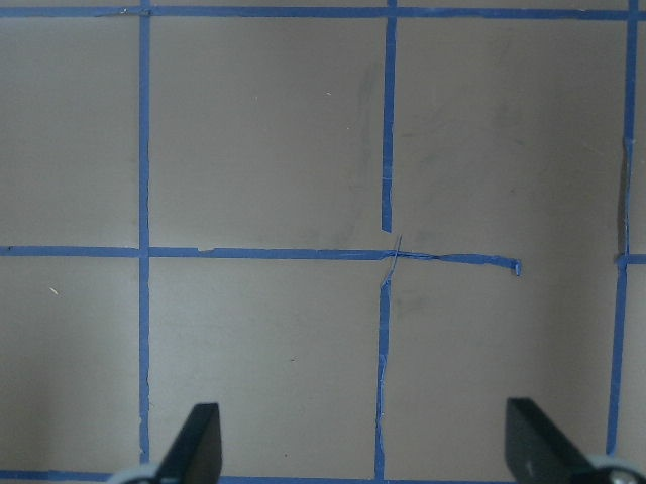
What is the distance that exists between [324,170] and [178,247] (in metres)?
0.167

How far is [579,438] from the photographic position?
1.577ft

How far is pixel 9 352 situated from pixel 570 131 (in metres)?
0.613

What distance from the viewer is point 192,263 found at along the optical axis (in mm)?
475

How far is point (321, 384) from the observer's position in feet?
1.578

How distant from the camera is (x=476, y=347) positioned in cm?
47.6

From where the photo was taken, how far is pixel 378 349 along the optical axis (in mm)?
478

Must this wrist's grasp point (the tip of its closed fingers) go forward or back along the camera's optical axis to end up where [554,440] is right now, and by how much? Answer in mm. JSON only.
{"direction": "back", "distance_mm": 42}

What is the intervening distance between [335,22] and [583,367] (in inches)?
16.82

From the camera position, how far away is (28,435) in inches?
19.24

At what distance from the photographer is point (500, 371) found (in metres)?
0.478

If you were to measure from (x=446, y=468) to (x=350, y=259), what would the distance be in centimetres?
23.9

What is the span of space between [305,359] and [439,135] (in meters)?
0.263

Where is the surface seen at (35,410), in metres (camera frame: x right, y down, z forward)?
(-0.301, 0.175, 0.487)

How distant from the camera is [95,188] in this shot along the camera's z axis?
472mm

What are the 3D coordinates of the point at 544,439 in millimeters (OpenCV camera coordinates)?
(56, 50, 119)

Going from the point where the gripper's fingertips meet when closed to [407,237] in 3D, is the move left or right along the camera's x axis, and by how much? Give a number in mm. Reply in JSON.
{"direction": "right", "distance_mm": 71}

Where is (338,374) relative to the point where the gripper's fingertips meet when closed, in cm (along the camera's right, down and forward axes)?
(0.2, 7.6, 32.0)

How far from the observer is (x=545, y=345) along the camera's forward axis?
475 mm

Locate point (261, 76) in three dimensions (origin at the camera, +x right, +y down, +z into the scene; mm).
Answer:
(-62, -166, 463)

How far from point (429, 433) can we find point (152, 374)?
0.956 feet

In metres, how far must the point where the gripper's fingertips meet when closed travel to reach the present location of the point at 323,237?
0.318
